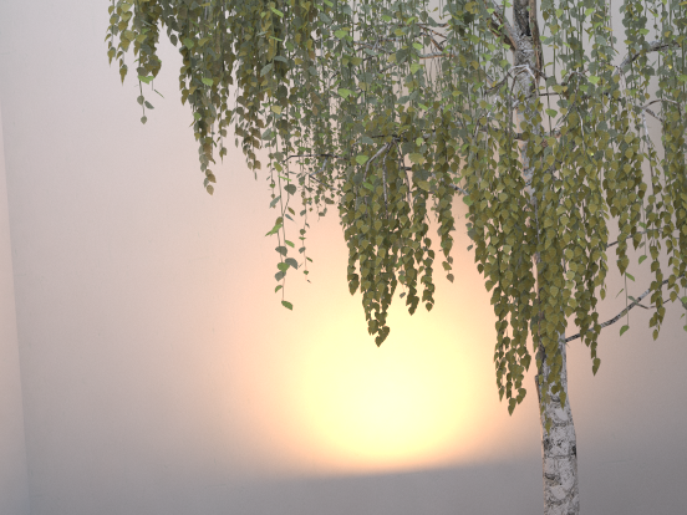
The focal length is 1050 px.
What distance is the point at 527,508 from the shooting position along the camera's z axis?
3.87 meters

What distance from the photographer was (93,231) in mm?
4709

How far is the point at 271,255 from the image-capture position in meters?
4.35

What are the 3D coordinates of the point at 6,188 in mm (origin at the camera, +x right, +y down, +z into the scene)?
(-1248, -272, 4891)

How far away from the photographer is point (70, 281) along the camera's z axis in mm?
4758

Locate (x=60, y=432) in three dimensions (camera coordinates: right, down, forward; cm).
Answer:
(-103, 69, 479)

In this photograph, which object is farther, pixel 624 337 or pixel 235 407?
pixel 235 407

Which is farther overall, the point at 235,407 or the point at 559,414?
the point at 235,407

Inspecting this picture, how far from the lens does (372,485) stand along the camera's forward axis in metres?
4.16

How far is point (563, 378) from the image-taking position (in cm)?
324

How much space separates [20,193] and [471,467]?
2.14 metres

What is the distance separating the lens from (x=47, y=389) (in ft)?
15.8

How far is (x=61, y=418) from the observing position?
478 centimetres

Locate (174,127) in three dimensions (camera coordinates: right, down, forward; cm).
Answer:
(-61, -50, 454)

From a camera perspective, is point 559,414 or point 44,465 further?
point 44,465

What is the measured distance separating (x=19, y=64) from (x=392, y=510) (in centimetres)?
233

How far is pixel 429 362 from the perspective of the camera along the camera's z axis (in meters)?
4.04

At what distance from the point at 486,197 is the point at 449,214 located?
1.05ft

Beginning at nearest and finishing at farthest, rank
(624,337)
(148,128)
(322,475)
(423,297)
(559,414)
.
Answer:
1. (423,297)
2. (559,414)
3. (624,337)
4. (322,475)
5. (148,128)

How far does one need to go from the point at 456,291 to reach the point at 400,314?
0.23 metres

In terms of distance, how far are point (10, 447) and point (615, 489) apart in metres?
2.41

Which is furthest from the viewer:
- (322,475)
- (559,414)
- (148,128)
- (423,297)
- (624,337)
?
(148,128)

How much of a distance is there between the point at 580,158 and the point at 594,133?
27 cm
